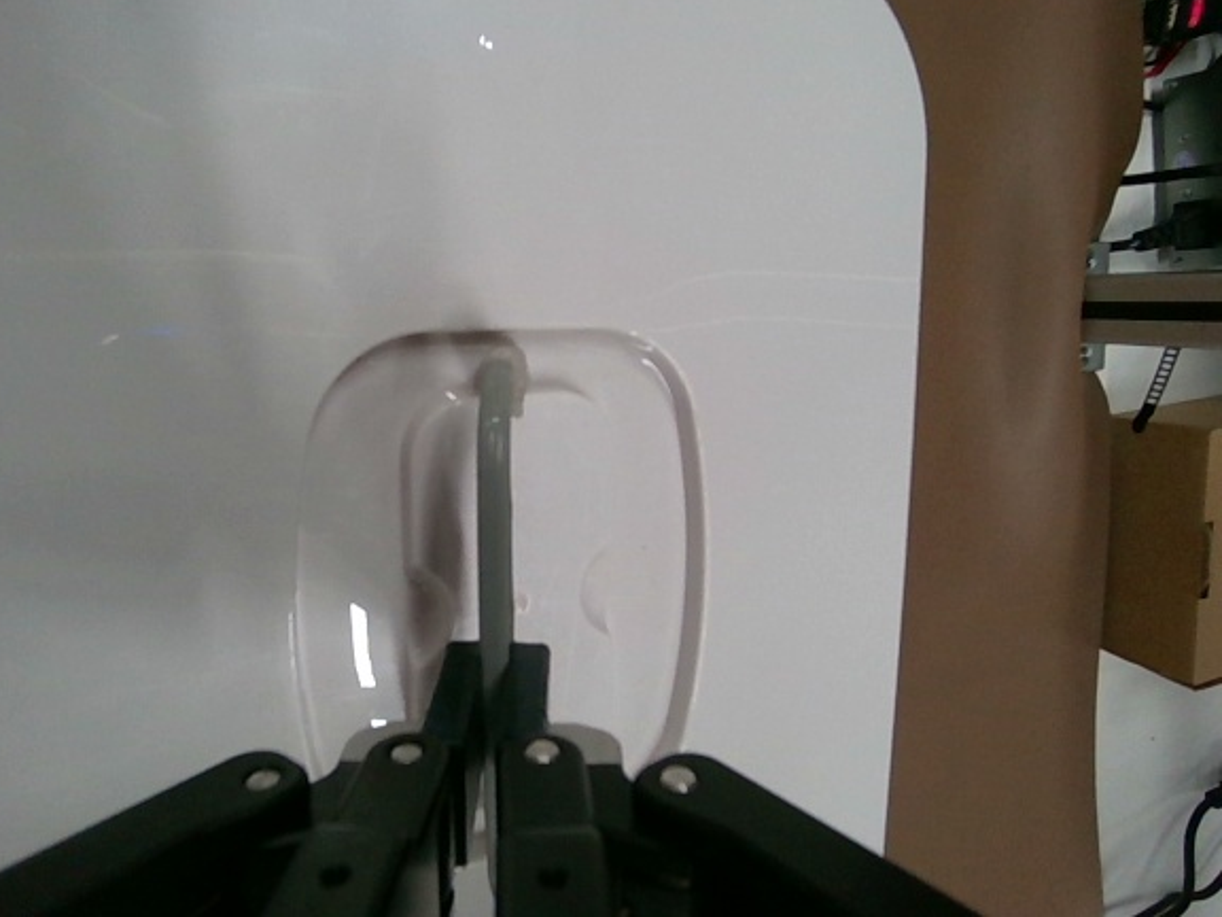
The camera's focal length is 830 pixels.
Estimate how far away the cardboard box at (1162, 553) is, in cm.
54.1
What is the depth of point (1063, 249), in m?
0.483
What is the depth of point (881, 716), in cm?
24.8
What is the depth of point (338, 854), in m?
0.090
